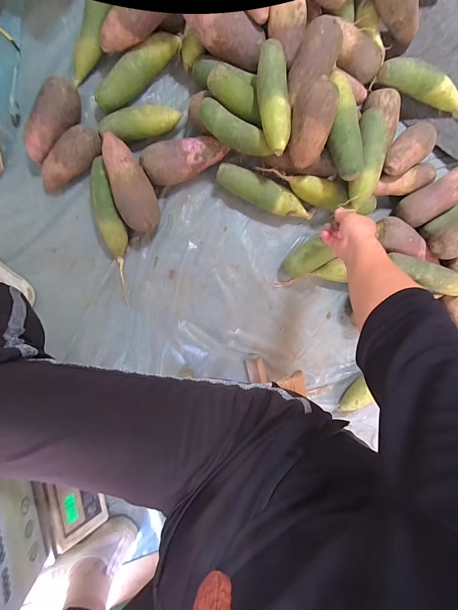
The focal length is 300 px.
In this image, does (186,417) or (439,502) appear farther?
(186,417)

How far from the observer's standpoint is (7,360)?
11.40 inches

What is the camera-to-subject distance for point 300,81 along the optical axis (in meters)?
0.52

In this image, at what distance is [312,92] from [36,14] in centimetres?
57.4

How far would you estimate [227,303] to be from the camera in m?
0.66

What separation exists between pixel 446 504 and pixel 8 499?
1.989 ft

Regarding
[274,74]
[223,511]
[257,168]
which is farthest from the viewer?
[257,168]

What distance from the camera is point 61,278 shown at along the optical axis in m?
0.63

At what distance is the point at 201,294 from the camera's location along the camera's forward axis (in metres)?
0.65

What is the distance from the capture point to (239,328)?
668 mm

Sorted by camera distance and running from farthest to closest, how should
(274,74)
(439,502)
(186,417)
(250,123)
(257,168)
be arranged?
(257,168)
(250,123)
(274,74)
(186,417)
(439,502)

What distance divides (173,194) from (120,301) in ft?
0.84

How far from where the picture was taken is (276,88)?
0.51m

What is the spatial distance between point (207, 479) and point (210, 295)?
0.40 metres

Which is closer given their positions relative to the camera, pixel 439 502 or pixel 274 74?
pixel 439 502

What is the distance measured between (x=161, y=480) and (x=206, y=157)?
0.55 m

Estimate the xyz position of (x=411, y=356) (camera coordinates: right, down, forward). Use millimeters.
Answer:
(142, 40, 230)

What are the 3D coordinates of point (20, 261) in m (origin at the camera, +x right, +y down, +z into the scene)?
(-0.434, -0.090, 0.614)

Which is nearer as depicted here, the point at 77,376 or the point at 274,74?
the point at 77,376

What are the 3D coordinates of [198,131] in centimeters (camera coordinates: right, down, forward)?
(-6.4, -36.9, 62.7)

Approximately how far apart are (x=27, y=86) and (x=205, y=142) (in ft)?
1.25

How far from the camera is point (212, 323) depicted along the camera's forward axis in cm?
66.0

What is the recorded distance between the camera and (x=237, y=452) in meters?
0.33
